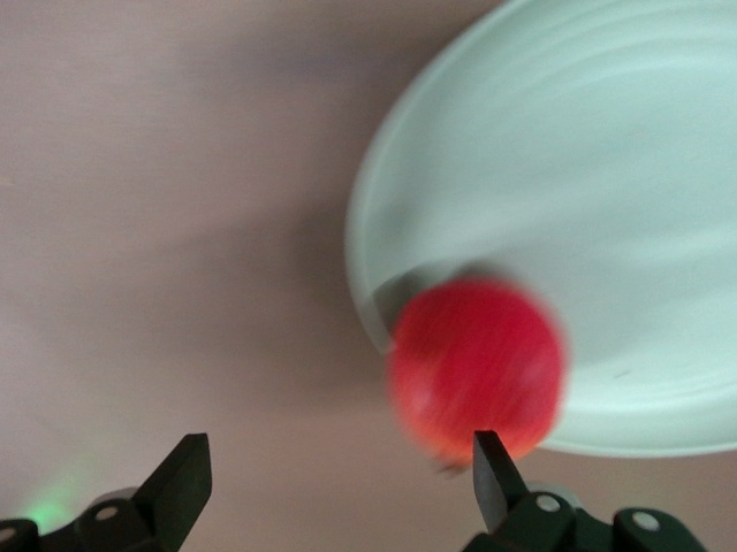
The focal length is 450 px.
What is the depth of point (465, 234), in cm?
20.1
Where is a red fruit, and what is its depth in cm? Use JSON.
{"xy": [477, 361], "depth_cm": 16.8}
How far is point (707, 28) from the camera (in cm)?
13.5
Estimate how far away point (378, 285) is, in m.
0.221
